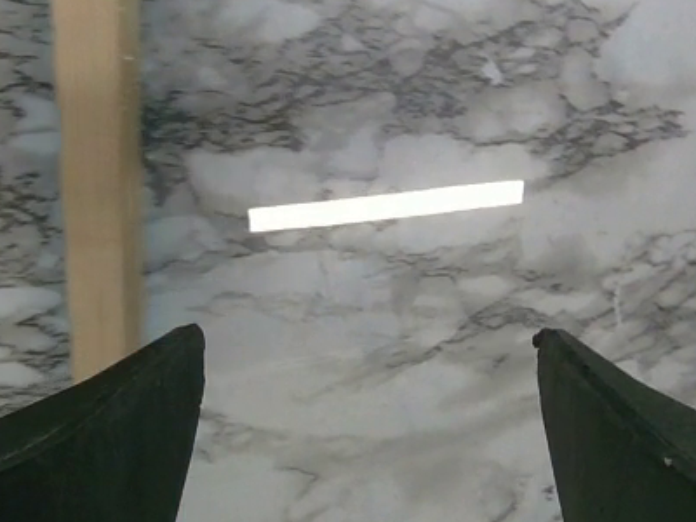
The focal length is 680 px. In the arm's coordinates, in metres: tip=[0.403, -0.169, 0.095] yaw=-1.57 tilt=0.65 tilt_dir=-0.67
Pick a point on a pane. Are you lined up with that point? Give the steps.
Pane: pixel (660, 70)
Where the gripper would land if it went straight down: (275, 235)
Gap right in the image: about 0.143 m
Gap up in the image: about 0.044 m
Image right, in the arm's axes = (cos(yaw), sin(yaw)) = (cos(-1.57), sin(-1.57)) = (0.001, -1.000)
Image up, in the arm's axes = (-sin(yaw), cos(yaw)) = (1.000, 0.001)
Move = gap right * image right + gap up * image up = 0.143 * (0.001, -1.000) + 0.044 * (1.000, 0.001) = (0.044, -0.143) m
Target = tip + move = (0.403, -0.169) + (0.044, -0.143) = (0.447, -0.312) m
Length of the move = sqrt(0.044^2 + (-0.143)^2) = 0.150 m
Lined up (within 0.02 m)? 0.150 >= 0.02, so no
